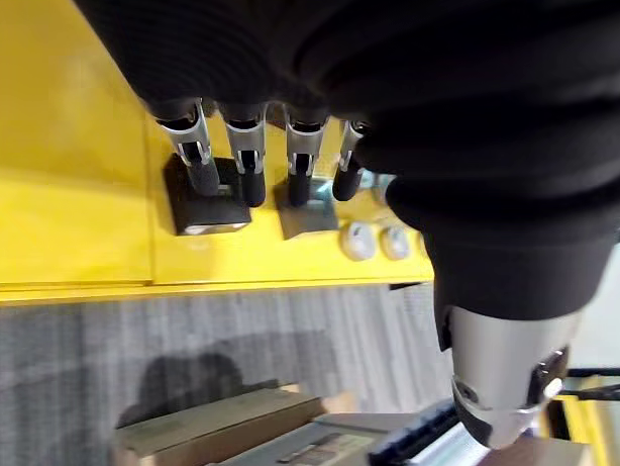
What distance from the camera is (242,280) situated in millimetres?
473

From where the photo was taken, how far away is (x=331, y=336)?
837 mm

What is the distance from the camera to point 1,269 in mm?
313

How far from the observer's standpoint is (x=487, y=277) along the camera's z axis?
0.211 ft

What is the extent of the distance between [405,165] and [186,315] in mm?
640

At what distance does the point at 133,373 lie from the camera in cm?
53.1

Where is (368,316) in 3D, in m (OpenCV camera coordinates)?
(0.182, 0.265, 0.946)

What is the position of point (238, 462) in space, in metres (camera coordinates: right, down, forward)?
(-0.095, 0.304, 0.396)

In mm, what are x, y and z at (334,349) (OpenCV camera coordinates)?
(68, 322, 831)

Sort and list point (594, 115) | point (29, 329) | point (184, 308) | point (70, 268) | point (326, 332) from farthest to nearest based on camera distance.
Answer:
1. point (326, 332)
2. point (184, 308)
3. point (29, 329)
4. point (70, 268)
5. point (594, 115)

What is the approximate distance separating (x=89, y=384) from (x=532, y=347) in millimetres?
626

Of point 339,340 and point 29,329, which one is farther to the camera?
point 339,340

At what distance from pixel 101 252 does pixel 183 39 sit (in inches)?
15.07

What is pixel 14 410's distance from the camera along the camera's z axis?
16.91 inches

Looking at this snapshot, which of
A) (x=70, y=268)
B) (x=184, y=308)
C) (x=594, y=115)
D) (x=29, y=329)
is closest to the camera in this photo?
(x=594, y=115)

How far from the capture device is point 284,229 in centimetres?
54.9

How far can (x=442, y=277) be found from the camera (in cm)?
7.4

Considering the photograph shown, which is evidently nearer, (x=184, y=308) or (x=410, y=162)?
(x=410, y=162)

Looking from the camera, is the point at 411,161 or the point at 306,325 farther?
the point at 306,325

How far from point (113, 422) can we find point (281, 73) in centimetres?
62.9

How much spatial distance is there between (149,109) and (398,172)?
7.8cm

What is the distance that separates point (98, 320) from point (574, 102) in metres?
0.649

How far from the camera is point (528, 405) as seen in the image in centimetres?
8.5
